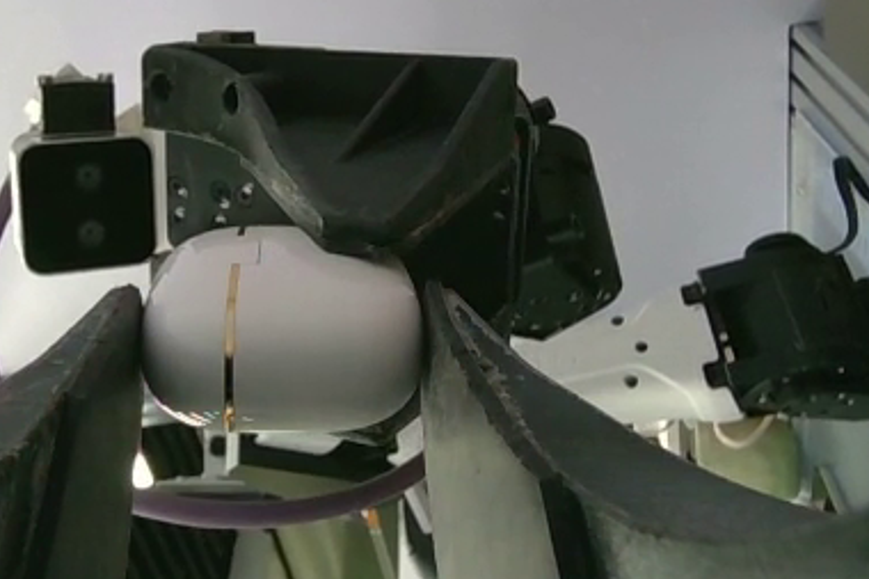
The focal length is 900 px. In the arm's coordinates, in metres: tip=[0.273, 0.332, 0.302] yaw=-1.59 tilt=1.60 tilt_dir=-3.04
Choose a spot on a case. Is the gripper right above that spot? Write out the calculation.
Case: pixel (282, 335)
Where the gripper would land: (377, 291)
Offset right in the picture ≈ -0.009 m
Offset up in the picture ≈ 0.010 m, ignoring height (the point only appears below the landing spot because of the viewpoint)
Picture right, in the arm's axes = (cos(yaw), sin(yaw)) = (cos(-1.59), sin(-1.59)) = (-0.019, -1.000)
Picture up, in the arm's axes = (-sin(yaw), cos(yaw)) = (1.000, -0.019)
Move = offset right × picture right + offset up × picture up = -0.009 × (-0.019, -1.000) + 0.010 × (1.000, -0.019) = (0.010, 0.009) m
Goal = tip + move = (0.273, 0.332) + (0.010, 0.009) = (0.283, 0.341) m
Length of the move = √(0.010² + 0.009²) = 0.013 m
Lined up (within 0.02 m)? 0.013 < 0.02, so yes
